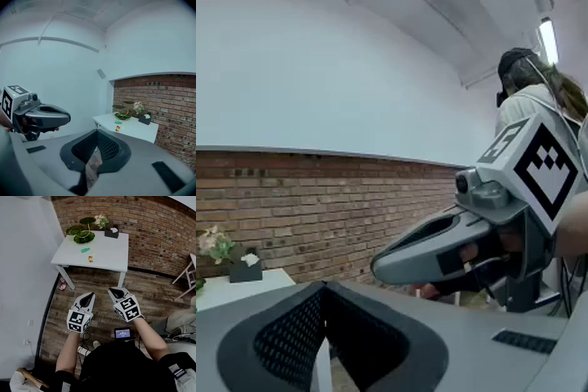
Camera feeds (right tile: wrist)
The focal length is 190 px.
Depth order question: does point (439, 235) come after point (397, 74) going away from the camera? nope
Say which is more distant from the camera: point (463, 252) or point (259, 201). point (259, 201)
Which one's further back, point (270, 199) or point (325, 72)? point (325, 72)
What depth would a depth sensor at the camera report for point (458, 39)? [m] A rough figure will do. ~2.47m
Roughly how far is point (397, 74) from point (270, 199) in the actual scene? [m] A rough figure will do. ~1.65m
Point (463, 252) to point (325, 72), how far? [m] A rough figure will do. ~1.38m
